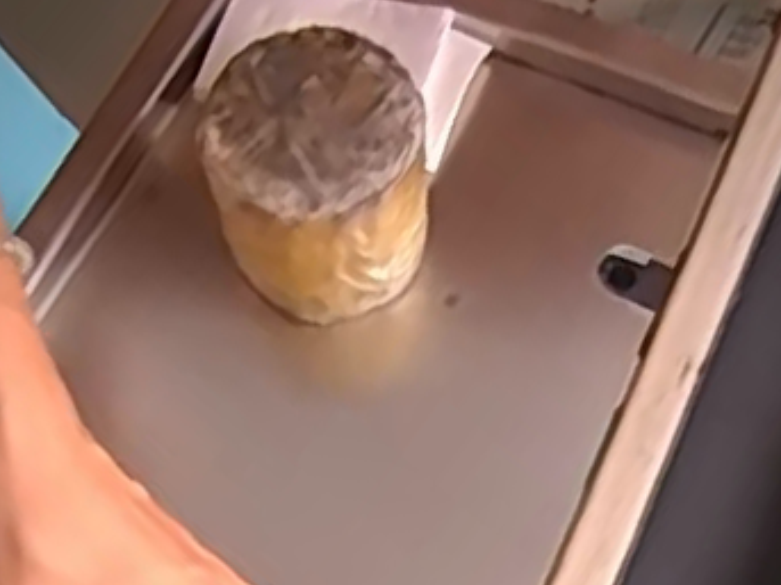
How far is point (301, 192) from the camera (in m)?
0.48
